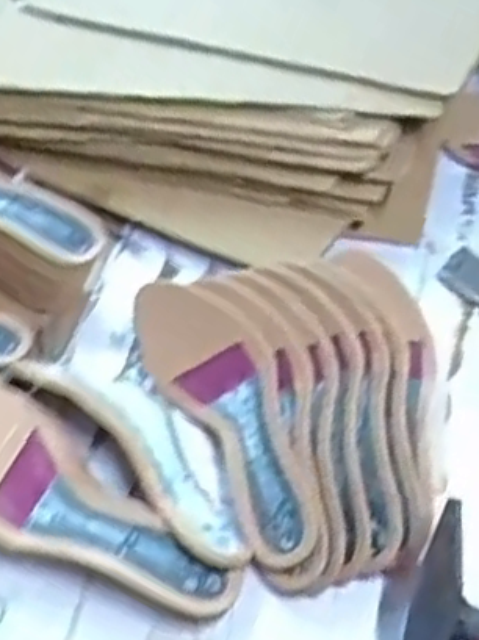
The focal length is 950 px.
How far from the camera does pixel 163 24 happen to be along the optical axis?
65.17 inches

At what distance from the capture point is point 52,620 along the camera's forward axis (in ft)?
2.020

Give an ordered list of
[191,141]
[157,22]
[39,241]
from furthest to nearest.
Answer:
1. [157,22]
2. [191,141]
3. [39,241]

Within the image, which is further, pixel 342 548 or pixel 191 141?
pixel 191 141

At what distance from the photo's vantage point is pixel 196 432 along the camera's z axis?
702 millimetres

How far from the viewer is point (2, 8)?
0.986 m

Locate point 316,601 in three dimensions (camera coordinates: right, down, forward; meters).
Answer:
(0.050, 0.181, 0.607)

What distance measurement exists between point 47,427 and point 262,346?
0.168 meters

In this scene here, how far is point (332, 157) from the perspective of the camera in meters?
0.829

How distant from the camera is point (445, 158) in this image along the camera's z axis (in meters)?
0.935

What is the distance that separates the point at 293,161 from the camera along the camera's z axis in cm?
83.7

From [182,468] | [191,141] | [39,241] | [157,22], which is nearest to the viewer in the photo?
[182,468]

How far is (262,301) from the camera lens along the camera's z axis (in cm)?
71.5

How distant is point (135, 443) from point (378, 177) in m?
0.333

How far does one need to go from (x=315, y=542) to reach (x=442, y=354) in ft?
0.628

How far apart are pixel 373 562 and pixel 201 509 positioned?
0.120 metres

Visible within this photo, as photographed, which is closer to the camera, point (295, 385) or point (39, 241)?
point (295, 385)

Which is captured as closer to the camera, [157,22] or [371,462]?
[371,462]

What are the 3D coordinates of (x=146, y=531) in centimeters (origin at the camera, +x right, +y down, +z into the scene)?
(-6.1, 13.9, 62.1)

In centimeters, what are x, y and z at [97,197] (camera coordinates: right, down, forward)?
(-13.5, -11.6, 90.3)

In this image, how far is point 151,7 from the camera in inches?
63.40

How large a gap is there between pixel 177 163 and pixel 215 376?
23.8 cm

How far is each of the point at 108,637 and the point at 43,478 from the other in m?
0.119
